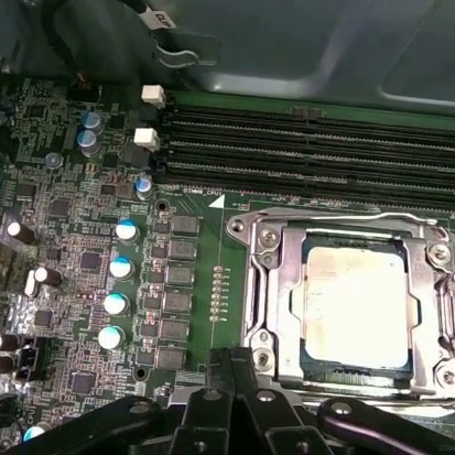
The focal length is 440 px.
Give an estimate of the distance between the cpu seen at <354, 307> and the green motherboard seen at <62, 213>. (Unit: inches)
Around 4.9 inches, point to point.
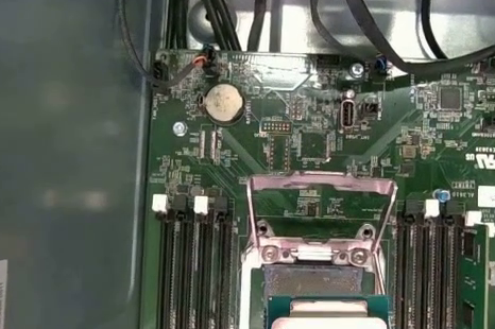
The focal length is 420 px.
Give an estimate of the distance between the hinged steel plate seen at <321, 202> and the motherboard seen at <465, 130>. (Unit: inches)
Around 3.5 inches, point to point.
